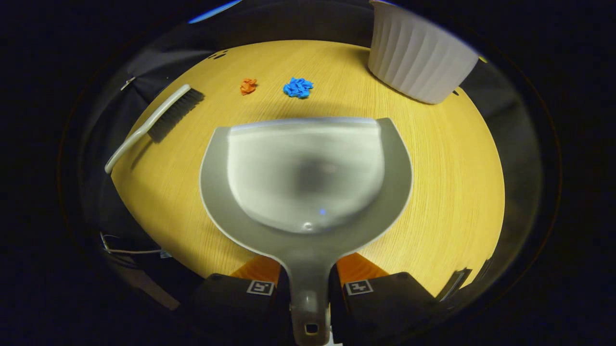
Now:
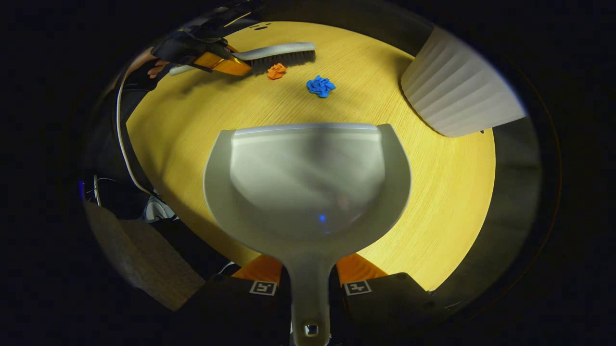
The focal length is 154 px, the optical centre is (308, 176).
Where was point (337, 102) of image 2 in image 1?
[320, 98]
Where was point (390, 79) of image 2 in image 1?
[358, 69]
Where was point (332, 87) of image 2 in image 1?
[310, 85]
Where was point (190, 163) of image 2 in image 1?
[177, 203]
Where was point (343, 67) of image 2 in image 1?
[311, 69]
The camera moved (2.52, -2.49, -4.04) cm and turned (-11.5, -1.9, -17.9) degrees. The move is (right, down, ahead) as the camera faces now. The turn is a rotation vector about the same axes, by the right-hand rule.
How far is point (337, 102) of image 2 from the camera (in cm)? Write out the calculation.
Same point in image 1: (320, 98)
Lens distortion: too large to triangulate
Estimated depth ≈ 21.5 cm
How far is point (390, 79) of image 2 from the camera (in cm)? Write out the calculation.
Same point in image 1: (358, 69)
Lens distortion: too large to triangulate
Estimated depth ≈ 22.2 cm
